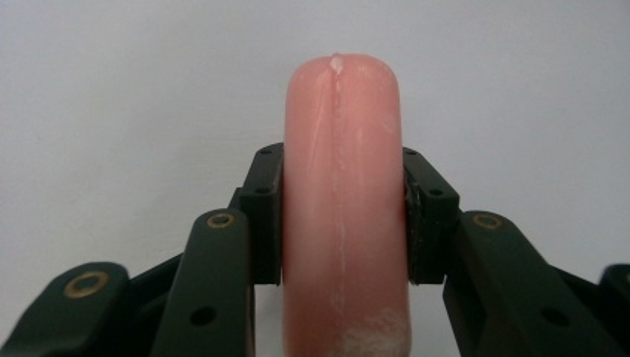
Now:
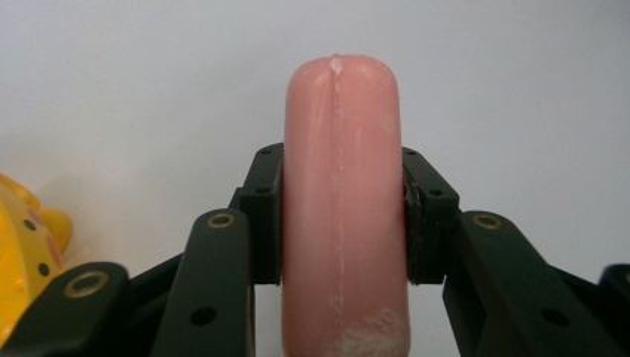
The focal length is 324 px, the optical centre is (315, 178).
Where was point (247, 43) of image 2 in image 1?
[22, 34]
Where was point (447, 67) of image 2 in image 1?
[321, 36]
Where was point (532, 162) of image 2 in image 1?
[441, 162]
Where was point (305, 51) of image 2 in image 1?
[112, 37]
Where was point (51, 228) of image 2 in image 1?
out of view
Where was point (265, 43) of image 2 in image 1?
[51, 32]
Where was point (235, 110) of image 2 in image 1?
[9, 143]
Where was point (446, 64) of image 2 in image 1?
[319, 32]
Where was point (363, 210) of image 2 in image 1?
moved
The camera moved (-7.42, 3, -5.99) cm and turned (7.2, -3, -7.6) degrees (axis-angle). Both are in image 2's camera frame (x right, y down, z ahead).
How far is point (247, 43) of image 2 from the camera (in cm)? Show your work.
Same point in image 1: (22, 34)
Lens distortion: small
With the camera's turn undone = (22, 34) rotated by (-7.2, 3, 7.6) degrees = (82, 53)
Parallax in x = 82 - 247 = -165 px
Pixels from centre = 82 - 315 = -233 px
Depth = (focal length × move right - pixels from centre × move ahead) / parallax = (324 × (-7.42) - (-233) × (-5.99)) / (-165) = (-2404.08 - 1395.67) / (-165) = -3799.75 / (-165) = 23.0 cm
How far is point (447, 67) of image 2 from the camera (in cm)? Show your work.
Same point in image 1: (321, 36)
Lens distortion: small
With the camera's turn undone = (321, 36) rotated by (-7.2, 3, 7.6) degrees = (353, 85)
Parallax in x = 353 - 447 = -94 px
Pixels from centre = 353 - 315 = 38 px
Depth = (focal length × move right - pixels from centre × move ahead) / parallax = (324 × (-7.42) - 38 × (-5.99)) / (-94) = (-2404.08 - (-227.62)) / (-94) = -2176.46 / (-94) = 23.2 cm
